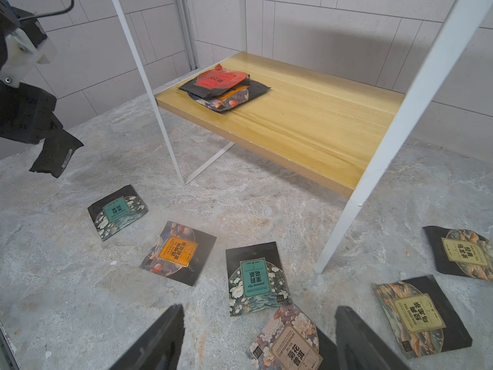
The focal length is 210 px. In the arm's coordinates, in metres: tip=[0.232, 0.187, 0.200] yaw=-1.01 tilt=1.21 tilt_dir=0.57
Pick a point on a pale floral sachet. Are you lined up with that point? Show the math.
Pale floral sachet: pixel (291, 339)
Where the gripper would land if lowered straight down: (263, 367)
Gap right in the picture ≈ 0.034 m
Gap up in the picture ≈ 0.024 m
Picture right, in the arm's axes = (cos(yaw), sin(yaw)) = (cos(-1.01), sin(-1.01)) = (0.532, -0.847)
Picture up, in the arm's axes = (-sin(yaw), cos(yaw)) = (0.847, 0.532)
Move = gap right × picture right + gap up × picture up = 0.034 × (0.532, -0.847) + 0.024 × (0.847, 0.532) = (0.038, -0.016) m
Goal = tip + move = (0.232, 0.187) + (0.038, -0.016) = (0.270, 0.171) m
Length of the move = √(0.038² + (-0.016)²) = 0.041 m
Lined up (within 0.02 m)? 0.041 ≥ 0.02, so no
